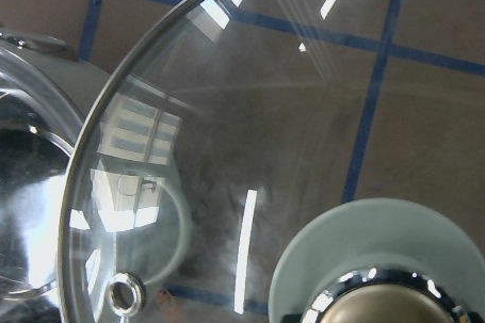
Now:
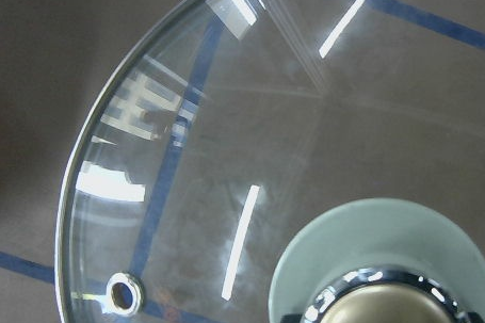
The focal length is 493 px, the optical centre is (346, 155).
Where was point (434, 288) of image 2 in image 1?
moved
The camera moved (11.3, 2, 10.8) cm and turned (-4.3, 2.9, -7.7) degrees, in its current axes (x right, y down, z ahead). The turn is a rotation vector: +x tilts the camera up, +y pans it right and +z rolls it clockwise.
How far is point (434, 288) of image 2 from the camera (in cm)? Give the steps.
Same point in image 1: it moved, so can't triangulate
Depth ≈ 12.8 cm
